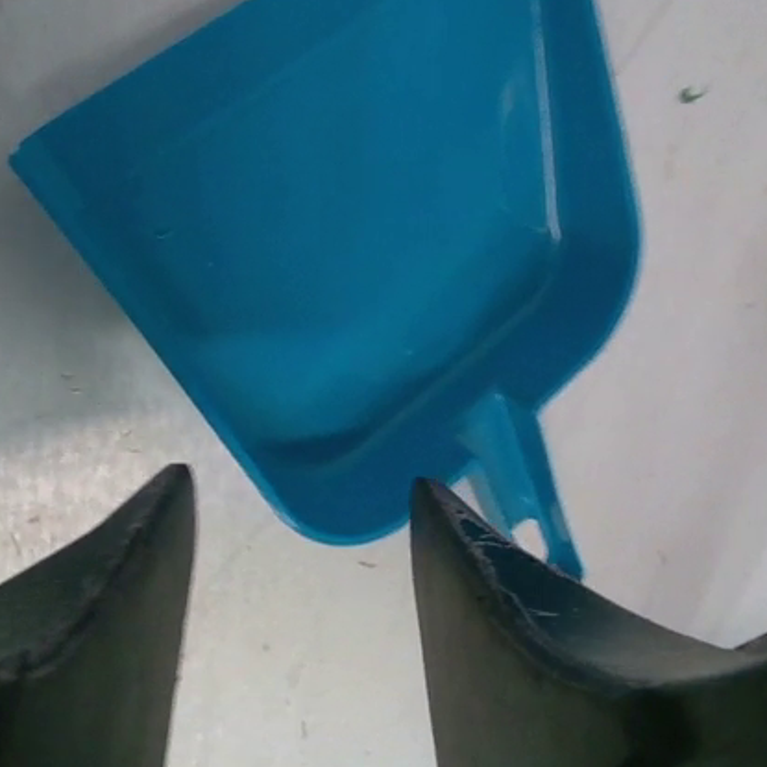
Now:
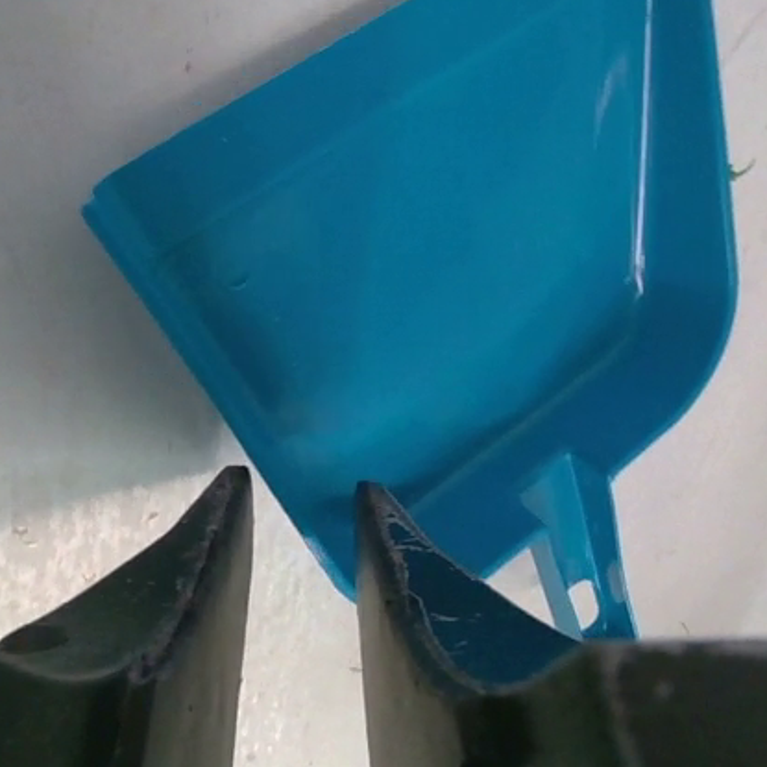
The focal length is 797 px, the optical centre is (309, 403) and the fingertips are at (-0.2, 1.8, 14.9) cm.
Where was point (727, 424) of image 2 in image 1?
[688, 354]
